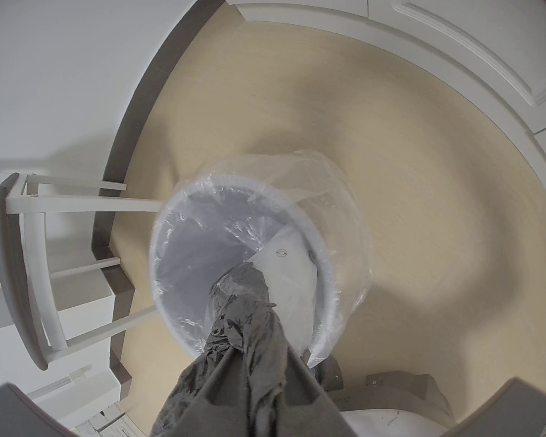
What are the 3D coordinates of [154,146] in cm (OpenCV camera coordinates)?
(-40.7, -26.1, 55.0)

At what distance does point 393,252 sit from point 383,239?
0.111 feet

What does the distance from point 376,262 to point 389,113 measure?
1.012 feet

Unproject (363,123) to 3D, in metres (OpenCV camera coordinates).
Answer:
(0.188, -0.200, 0.345)

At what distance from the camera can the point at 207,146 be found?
0.468 metres

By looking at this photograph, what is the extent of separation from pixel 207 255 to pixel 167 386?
0.901 m

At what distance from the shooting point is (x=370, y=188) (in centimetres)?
34.4

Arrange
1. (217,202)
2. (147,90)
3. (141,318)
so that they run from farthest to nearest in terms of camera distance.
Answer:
(147,90) > (141,318) > (217,202)

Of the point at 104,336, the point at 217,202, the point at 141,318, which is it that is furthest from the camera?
the point at 141,318

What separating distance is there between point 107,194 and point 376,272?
3.047ft

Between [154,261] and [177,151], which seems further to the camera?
[177,151]

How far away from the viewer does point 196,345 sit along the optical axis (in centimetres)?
19.3

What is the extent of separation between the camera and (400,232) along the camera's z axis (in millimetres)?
322

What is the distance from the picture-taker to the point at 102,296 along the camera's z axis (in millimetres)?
474

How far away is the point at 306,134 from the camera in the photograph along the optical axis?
1.261 ft

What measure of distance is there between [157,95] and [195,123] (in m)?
0.293

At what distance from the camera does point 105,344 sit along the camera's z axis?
57.5 centimetres

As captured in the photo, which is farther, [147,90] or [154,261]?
[147,90]

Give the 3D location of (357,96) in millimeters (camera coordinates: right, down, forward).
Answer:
(183, -265, 346)

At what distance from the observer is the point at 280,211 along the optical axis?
0.148 metres

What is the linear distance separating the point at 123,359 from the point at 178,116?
4.620ft

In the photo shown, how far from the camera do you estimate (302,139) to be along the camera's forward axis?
387 millimetres

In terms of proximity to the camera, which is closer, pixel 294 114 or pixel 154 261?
pixel 154 261
